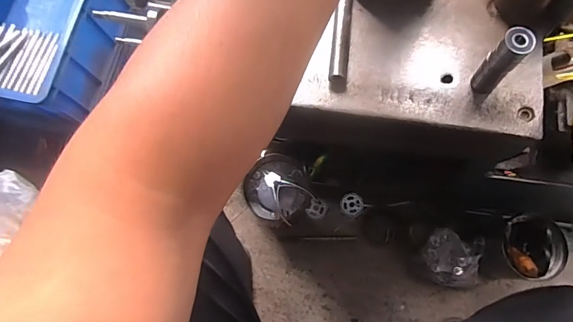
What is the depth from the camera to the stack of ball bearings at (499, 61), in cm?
44.6
